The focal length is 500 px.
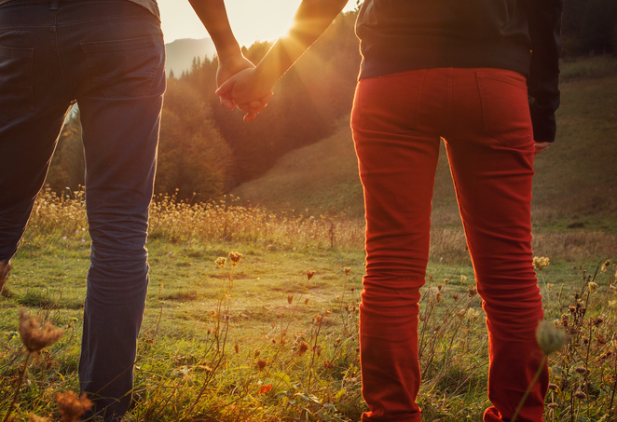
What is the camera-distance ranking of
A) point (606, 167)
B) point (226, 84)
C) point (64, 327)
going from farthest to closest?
1. point (606, 167)
2. point (64, 327)
3. point (226, 84)

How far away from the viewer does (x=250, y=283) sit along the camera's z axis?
5.43 m

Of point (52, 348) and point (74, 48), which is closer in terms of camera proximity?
point (74, 48)

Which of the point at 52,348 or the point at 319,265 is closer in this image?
the point at 52,348

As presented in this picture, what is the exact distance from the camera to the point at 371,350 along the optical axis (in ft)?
4.98

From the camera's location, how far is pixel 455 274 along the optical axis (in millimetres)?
7235

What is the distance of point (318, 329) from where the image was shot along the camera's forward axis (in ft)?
7.95

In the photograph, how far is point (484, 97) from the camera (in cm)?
147

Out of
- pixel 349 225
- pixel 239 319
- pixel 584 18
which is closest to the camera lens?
pixel 239 319

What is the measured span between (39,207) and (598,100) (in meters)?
38.6

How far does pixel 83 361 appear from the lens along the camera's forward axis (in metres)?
1.46

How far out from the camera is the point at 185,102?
32.6 meters

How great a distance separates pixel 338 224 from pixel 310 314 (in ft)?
25.9

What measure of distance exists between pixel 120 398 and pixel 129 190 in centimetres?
63

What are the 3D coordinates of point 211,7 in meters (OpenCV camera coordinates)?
(-0.34, -0.70, 1.68)

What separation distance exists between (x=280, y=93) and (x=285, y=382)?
1677 inches

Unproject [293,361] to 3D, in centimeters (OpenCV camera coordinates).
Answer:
(-7, 68, 225)

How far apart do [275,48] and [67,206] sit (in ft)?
26.2

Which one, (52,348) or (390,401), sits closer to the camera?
(390,401)

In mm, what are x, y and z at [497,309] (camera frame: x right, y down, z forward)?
(557, 296, 1567)

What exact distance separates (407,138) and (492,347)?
0.69 m

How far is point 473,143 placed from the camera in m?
1.52

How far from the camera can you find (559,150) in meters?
31.0
